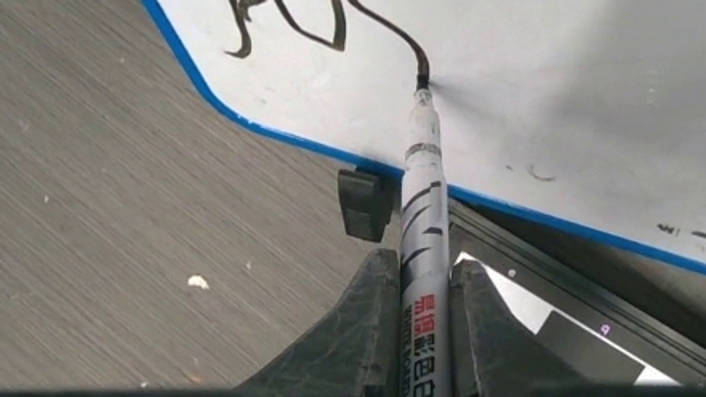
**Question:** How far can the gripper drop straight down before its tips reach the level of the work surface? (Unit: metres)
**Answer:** 0.104m

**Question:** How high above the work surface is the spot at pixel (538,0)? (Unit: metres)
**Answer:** 0.096m

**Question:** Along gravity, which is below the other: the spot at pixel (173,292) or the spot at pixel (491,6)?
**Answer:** the spot at pixel (173,292)

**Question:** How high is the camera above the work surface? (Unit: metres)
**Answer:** 0.240m

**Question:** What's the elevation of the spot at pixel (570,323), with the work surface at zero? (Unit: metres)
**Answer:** 0.020m

